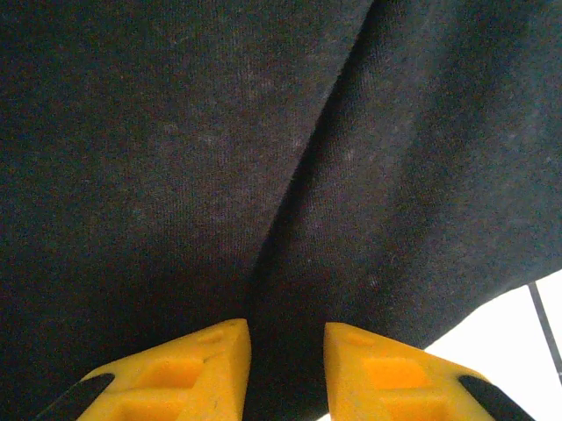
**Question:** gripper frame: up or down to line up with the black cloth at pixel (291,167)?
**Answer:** Up.

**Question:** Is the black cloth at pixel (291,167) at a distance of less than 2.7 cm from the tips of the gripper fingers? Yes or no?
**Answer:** No.

